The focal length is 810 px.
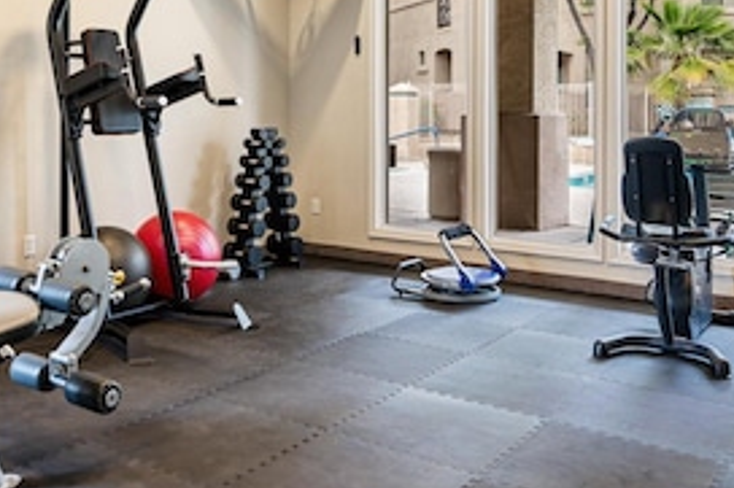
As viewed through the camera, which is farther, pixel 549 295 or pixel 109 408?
pixel 549 295

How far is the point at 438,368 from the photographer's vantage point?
4.14 meters

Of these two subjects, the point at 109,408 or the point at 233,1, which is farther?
the point at 233,1

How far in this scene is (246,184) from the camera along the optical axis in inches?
236

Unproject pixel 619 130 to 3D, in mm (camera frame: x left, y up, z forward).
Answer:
(-1662, 788, 5600)

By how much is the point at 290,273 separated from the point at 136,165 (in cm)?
145

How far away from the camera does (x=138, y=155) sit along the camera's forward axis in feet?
18.3

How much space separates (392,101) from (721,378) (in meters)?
3.76

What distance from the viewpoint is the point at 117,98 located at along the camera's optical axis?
4277 mm

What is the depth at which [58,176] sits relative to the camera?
498 cm

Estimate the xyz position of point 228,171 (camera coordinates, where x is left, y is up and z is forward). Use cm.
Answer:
(112, 59, 637)

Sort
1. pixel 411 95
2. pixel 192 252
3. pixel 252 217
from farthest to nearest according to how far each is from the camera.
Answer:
pixel 411 95
pixel 252 217
pixel 192 252

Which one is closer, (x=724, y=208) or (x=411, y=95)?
(x=724, y=208)

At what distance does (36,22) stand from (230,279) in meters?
2.17

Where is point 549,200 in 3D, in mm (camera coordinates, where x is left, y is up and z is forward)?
(-1576, 425, 7439)

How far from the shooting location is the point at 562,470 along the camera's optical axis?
305 centimetres

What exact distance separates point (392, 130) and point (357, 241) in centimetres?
101

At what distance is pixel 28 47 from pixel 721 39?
5.29 metres

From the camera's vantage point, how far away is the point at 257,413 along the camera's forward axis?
3.45m

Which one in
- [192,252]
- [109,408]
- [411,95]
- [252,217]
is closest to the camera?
[109,408]

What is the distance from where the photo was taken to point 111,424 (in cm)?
328

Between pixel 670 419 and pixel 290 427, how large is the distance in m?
1.52

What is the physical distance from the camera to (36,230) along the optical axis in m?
4.87
